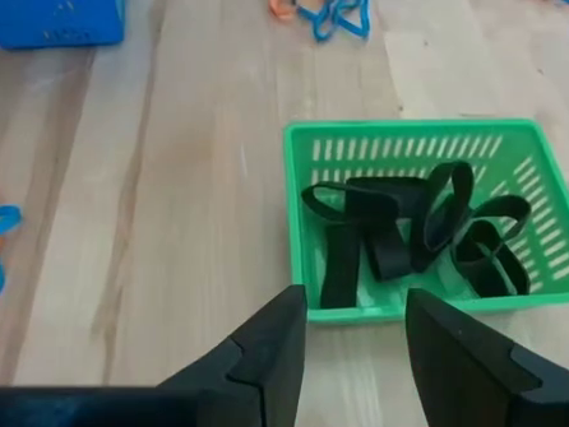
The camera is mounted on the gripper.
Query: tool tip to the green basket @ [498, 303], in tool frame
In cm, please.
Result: Right by 6.9 centimetres, then down by 4.1 centimetres, then forward by 6.8 centimetres
